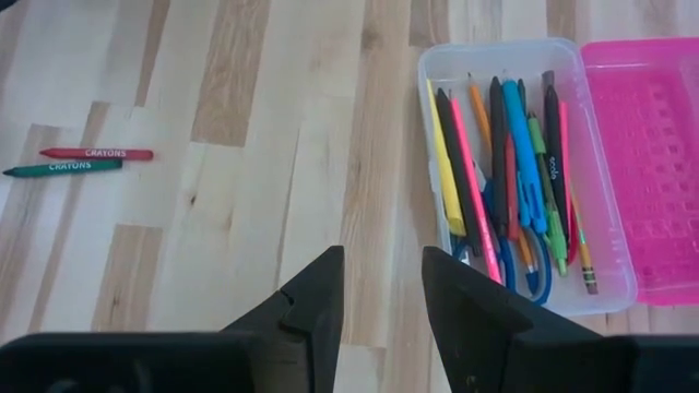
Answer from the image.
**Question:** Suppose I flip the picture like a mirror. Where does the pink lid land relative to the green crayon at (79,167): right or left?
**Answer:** left

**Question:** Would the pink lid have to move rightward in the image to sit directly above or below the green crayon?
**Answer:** no

